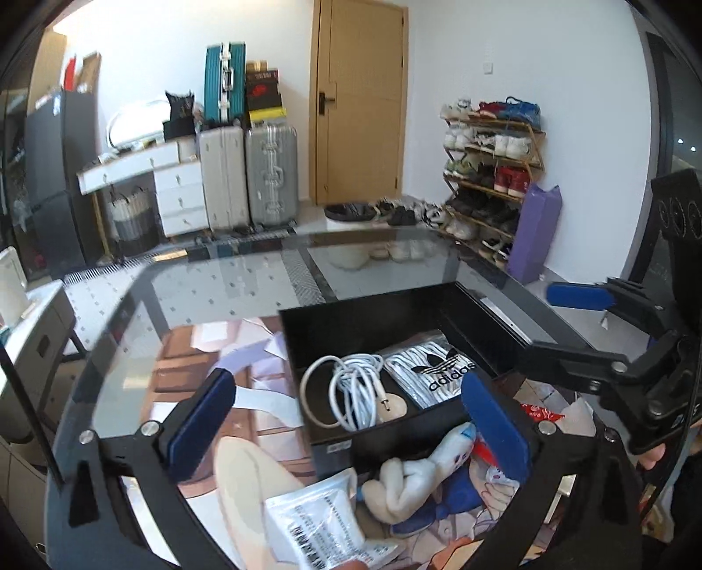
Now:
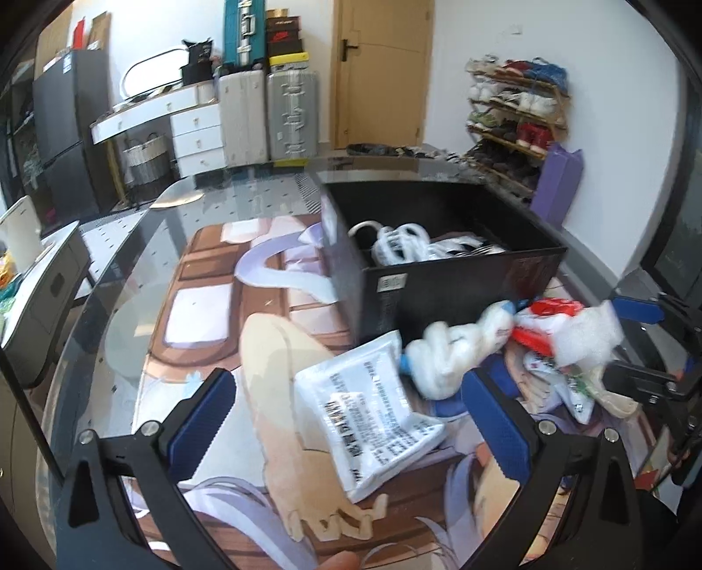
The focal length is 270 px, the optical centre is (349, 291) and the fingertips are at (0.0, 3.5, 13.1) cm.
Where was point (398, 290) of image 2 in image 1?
[346, 448]
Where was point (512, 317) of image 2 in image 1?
[472, 440]
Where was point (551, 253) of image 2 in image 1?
[513, 369]
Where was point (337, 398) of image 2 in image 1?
[301, 524]
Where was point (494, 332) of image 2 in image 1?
[451, 459]
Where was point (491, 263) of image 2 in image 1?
[443, 404]
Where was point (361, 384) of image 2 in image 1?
[322, 514]
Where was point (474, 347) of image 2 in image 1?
[428, 479]
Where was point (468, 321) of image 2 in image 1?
[422, 456]
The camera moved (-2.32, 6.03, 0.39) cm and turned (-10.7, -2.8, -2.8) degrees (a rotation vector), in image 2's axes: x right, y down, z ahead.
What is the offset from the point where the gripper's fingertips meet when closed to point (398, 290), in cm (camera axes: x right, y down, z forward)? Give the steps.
Match in image 1: (346, 448)
Lens distortion: too large to triangulate
Estimated depth ≈ 13.7 cm
Right of the camera = (x − centre x) × depth ÷ focal length = (398 − 349) × 13.7 ÷ 270 = 2.5 cm
Down from the camera = (y − centre y) × depth ÷ focal length = (290 − 291) × 13.7 ÷ 270 = -0.1 cm
From the fingertips = (right, down, depth) − fingertips = (2.5, -0.1, 13.7) − (0.0, 3.5, 13.1) = (2.5, -3.6, 0.6) cm
Between the fingers? no
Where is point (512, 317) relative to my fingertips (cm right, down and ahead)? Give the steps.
Match in image 1: (472, 440)
Lens distortion: too large to triangulate
Estimated depth ≈ 16.2 cm
Right of the camera ≈ 11.3 cm
Down from the camera ≈ 1.8 cm
From the fingertips = (right, down, depth) − fingertips = (11.3, 1.8, 16.2) − (0.0, 3.5, 13.1) = (11.3, -1.7, 3.1) cm
Between the fingers? no
